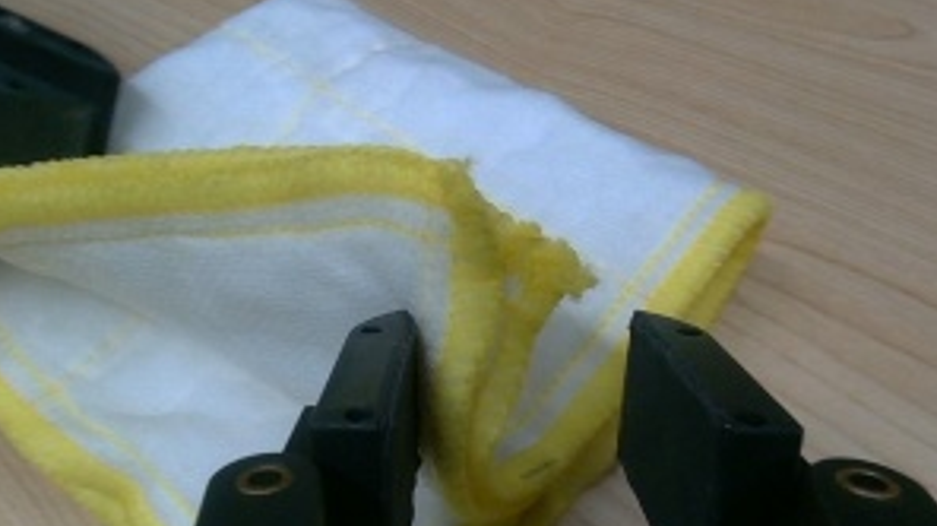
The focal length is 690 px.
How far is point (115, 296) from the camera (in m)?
0.122
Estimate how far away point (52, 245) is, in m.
0.123
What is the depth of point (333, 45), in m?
0.166
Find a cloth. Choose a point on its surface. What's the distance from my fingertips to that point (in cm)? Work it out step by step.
Where the fingertips would meet: at (509, 378), depth ≈ 11.2 cm
Cloth: at (346, 182), depth ≈ 8.9 cm
Forward = object depth - fingertip depth = 8.9 - 11.2 = -2.3 cm
Right of the fingertips ≈ -2.3 cm
Down from the fingertips ≈ -2.7 cm
Straight-line distance = sqrt(forward^2 + right^2 + down^2) = sqrt((-2.3)^2 + (-2.3)^2 + (-2.7)^2) = 4.2 cm
